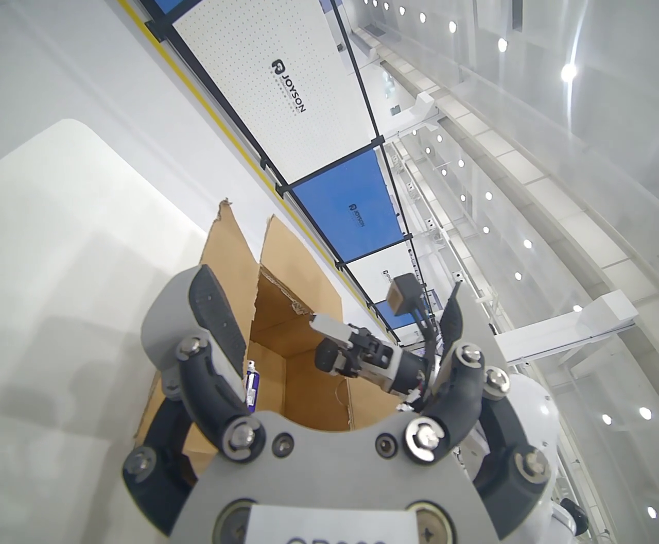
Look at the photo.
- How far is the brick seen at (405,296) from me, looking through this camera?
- About 0.32 m
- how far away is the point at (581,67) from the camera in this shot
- About 3.28 m
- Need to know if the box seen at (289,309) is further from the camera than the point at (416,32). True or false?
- False
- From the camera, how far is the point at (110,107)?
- About 1.06 m
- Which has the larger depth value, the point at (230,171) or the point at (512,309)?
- The point at (512,309)
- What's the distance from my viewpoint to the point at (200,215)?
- About 1.41 m
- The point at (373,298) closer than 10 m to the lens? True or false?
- True
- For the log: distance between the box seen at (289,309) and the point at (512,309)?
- About 7.03 m
